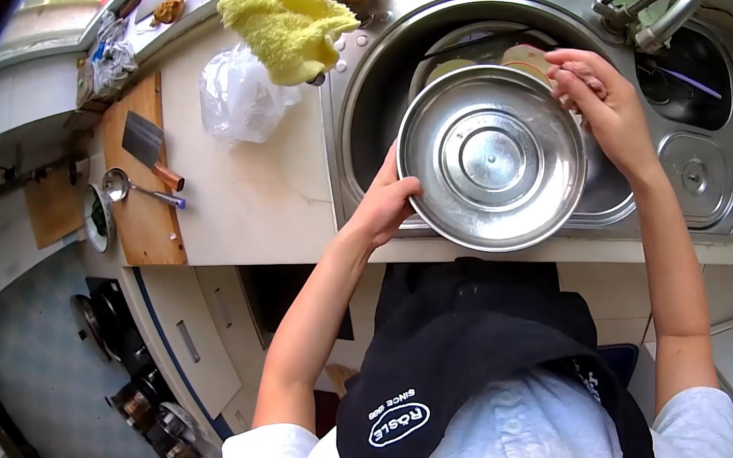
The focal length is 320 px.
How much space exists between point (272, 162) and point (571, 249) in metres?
0.561

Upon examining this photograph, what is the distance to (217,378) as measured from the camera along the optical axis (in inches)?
51.42

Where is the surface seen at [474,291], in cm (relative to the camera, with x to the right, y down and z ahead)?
(13.0, 7.5, 36.6)

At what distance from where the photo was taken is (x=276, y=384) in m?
0.327

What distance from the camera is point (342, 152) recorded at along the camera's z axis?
1.778 feet

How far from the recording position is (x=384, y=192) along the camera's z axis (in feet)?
1.187

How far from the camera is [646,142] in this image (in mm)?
189

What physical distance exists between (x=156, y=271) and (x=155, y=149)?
25.92 inches

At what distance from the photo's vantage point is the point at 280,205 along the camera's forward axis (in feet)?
1.997

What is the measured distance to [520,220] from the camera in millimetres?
363

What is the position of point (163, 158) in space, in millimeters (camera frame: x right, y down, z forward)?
(-501, -185, 651)

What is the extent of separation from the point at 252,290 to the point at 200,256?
3.447 feet

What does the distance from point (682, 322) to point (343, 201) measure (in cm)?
52.8

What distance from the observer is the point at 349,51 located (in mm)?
474

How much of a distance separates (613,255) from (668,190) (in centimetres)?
30.5

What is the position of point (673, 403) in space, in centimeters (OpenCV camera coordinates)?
(26.4, 14.8, 14.7)

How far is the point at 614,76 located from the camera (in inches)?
7.29

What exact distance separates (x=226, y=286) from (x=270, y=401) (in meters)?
1.300

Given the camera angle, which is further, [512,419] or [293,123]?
[293,123]
